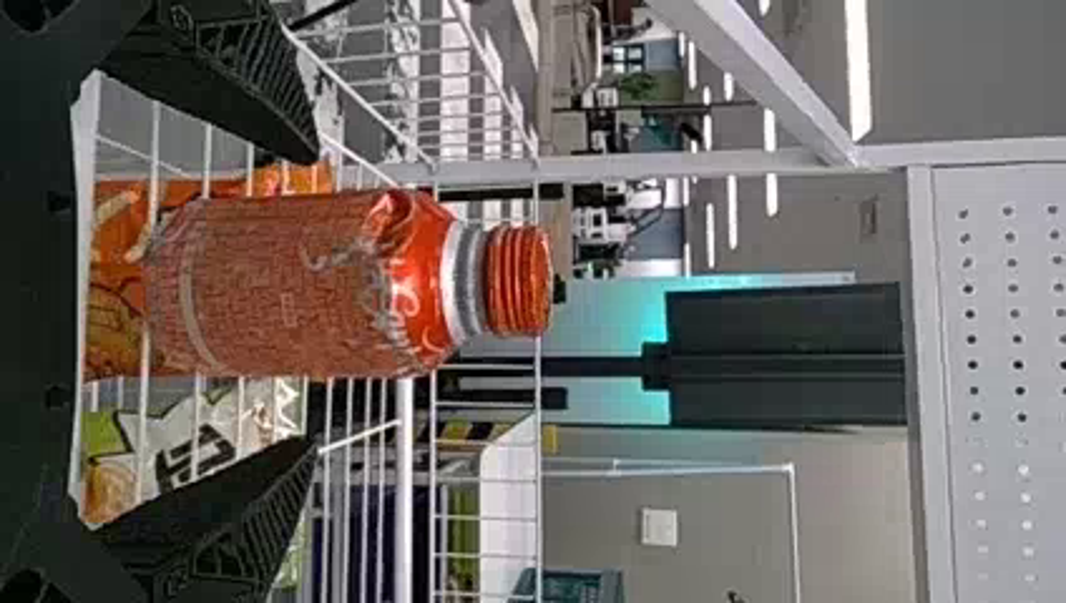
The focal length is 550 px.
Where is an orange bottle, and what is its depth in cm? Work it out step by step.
Position in the image: (320, 285)
Opposite edges: (147, 282), (549, 282)
Size in the image = 549 - 147 = 402 px
True size ~ 12.9 cm
Depth = focal length * true size / size in the image = 550 * 12.9 / 402 = 17.6 cm
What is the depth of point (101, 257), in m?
0.389
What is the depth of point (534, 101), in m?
6.056
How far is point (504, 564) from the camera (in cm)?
117.7
